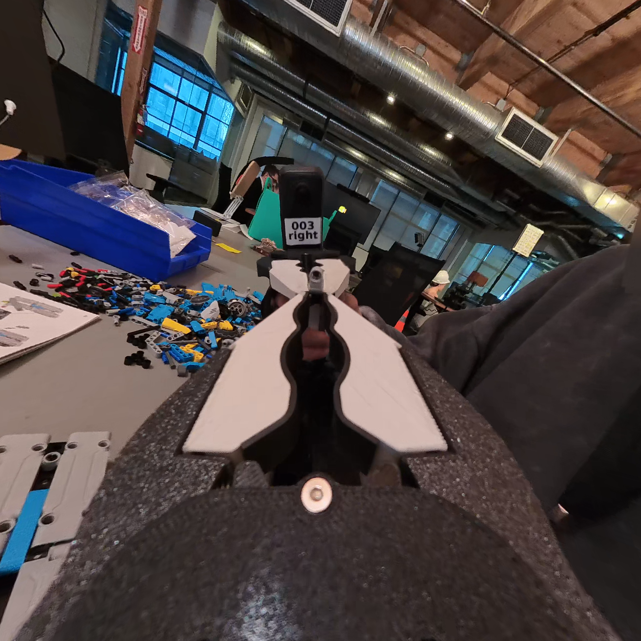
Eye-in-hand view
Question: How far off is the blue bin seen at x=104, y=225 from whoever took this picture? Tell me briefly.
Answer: The camera is 46 cm from the blue bin seen at x=104, y=225.

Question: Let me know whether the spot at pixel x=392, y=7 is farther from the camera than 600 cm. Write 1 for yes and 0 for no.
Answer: 0

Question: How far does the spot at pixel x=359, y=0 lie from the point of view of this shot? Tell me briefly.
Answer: Approximately 312 cm.

